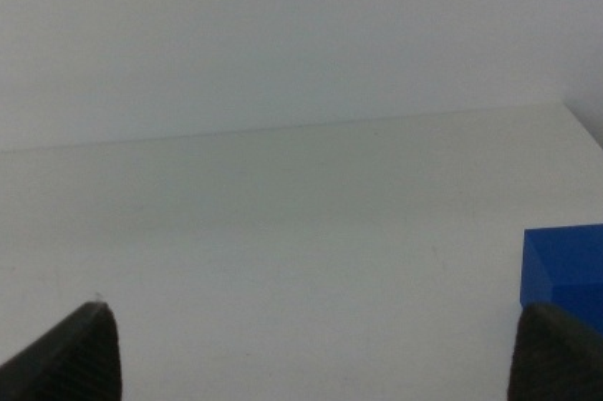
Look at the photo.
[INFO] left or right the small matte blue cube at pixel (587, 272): right
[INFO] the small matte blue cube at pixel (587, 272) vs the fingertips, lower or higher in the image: higher
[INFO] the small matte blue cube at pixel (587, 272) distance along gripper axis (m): 0.180
